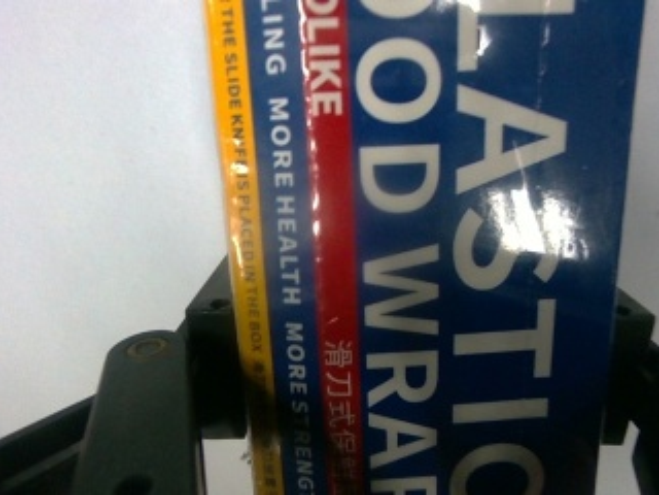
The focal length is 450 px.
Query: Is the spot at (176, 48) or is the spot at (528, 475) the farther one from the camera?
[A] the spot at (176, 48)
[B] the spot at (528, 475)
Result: [A]
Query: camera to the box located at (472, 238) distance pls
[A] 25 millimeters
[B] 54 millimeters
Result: [B]
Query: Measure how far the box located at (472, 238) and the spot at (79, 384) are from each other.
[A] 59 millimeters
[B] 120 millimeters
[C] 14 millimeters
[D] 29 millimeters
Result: [B]
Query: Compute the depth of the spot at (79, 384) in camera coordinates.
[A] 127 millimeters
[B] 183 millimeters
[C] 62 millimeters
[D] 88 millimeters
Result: [A]
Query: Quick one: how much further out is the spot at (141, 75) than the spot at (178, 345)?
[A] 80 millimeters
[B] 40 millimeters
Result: [B]
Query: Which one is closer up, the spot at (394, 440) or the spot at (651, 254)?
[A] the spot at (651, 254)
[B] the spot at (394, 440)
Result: [B]
